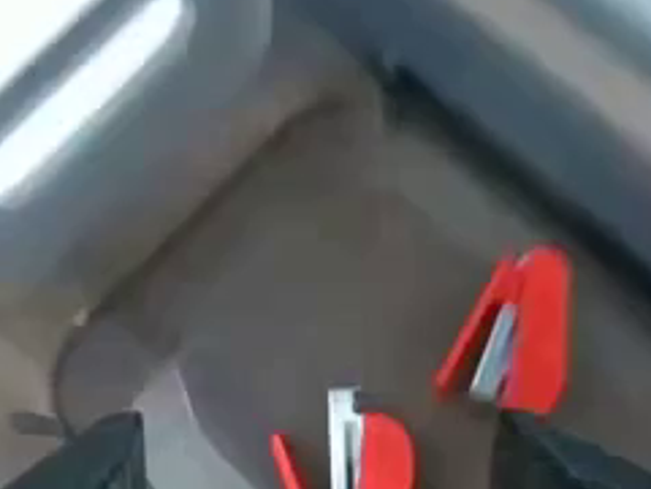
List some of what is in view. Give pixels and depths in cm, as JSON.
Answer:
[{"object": "grey bin", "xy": [448, 349], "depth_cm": 21.4}]

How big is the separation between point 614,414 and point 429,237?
0.059 m

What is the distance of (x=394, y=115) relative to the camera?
231 millimetres

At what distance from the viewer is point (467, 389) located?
205 millimetres

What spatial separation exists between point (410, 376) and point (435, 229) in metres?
0.037

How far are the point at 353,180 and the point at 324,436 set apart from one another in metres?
0.065

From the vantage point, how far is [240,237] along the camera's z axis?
0.227 metres

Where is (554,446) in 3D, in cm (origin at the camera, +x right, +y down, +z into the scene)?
(2.4, 2.1, 9.4)

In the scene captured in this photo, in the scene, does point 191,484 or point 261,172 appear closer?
point 191,484

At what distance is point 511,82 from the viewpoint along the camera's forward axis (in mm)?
205

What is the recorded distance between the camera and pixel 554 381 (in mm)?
191

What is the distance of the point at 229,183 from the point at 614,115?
0.094 meters

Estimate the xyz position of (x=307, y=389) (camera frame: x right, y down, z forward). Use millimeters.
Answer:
(-5, 36, 213)

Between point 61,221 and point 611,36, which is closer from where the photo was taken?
point 61,221

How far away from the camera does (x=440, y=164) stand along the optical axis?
0.227 meters

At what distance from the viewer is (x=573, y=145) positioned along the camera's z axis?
0.203m

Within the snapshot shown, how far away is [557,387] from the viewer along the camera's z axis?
0.190 metres
